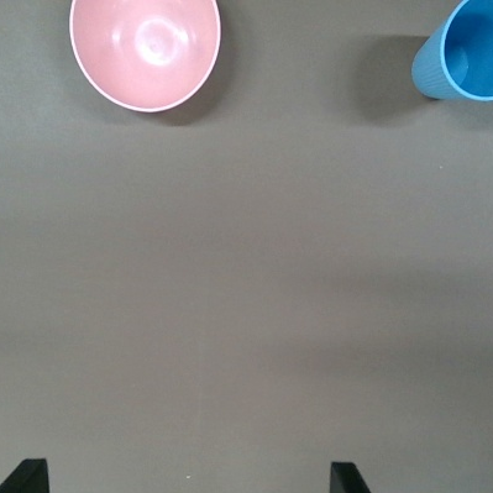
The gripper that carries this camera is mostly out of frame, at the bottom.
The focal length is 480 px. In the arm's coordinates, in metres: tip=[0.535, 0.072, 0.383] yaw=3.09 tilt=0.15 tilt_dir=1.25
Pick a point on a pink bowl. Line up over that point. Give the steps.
Pink bowl: at (146, 52)
Where the gripper would land: (225, 264)
Error right in the image ≈ -0.074 m
Error up in the image ≈ 0.215 m
Image right, in the arm's axes = (cos(yaw), sin(yaw)) = (cos(3.09), sin(3.09)) = (-0.999, 0.052)
Image up, in the arm's axes = (-sin(yaw), cos(yaw)) = (-0.052, -0.999)
Move = error right × image right + error up × image up = -0.074 × (-0.999, 0.052) + 0.215 × (-0.052, -0.999) = (0.063, -0.219) m
New position = tip + move = (0.535, 0.072) + (0.063, -0.219) = (0.598, -0.147) m
Length of the move = √(0.063² + (-0.219)²) = 0.228 m
Already lined up (within 0.02 m)? 0.228 ≥ 0.02, so no
